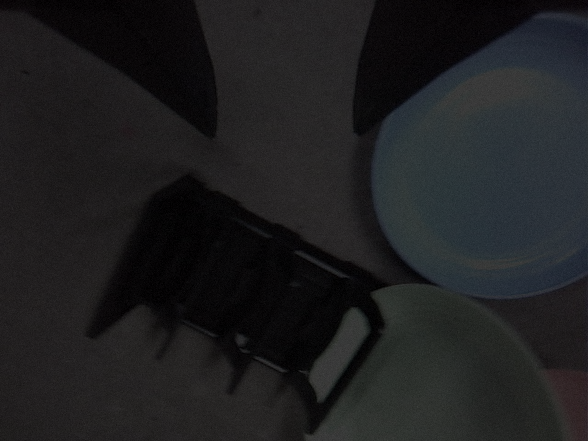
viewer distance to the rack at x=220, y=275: 353 mm.
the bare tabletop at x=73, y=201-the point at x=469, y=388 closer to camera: The point at x=469, y=388.
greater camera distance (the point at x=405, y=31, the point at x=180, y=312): The point at x=180, y=312.
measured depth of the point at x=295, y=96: 317 mm.
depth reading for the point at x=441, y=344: 303 mm.
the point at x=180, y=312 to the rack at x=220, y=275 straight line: 45 mm.
